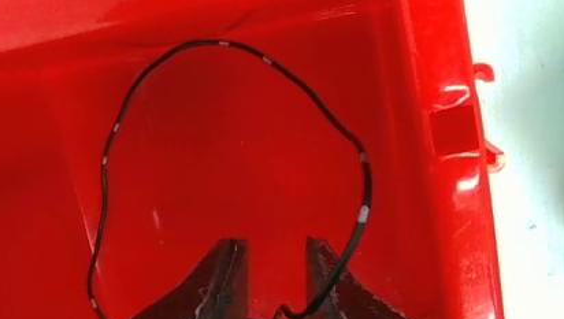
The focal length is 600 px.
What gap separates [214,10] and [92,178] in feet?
0.339

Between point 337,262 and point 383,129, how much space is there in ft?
0.187

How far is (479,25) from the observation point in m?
0.162

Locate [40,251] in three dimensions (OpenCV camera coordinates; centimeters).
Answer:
(-6.8, 2.6, 16.5)

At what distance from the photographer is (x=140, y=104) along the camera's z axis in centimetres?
17.7

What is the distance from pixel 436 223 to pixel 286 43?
0.087 metres

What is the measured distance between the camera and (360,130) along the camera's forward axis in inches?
6.63

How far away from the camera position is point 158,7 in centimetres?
9.5

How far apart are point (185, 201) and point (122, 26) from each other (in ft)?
0.294

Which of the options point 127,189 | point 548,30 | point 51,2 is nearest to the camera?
point 51,2

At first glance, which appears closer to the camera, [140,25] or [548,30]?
[140,25]

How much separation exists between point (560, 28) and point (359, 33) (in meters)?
0.054

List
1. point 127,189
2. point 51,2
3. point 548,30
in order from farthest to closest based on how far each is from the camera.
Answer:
point 127,189 → point 548,30 → point 51,2

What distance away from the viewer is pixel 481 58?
6.43 inches

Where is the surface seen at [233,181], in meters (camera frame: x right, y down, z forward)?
(-0.014, 0.007, 0.177)

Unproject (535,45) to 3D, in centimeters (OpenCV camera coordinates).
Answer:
(6.9, -3.1, 16.1)

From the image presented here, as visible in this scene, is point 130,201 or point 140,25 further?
point 130,201

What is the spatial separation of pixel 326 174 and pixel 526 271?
0.065 m

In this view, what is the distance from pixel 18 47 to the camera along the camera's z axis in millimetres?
99

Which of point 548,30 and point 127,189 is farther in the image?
point 127,189

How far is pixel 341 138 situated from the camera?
0.170 m

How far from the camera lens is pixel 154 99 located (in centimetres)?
17.7

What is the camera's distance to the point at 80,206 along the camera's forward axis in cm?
18.2
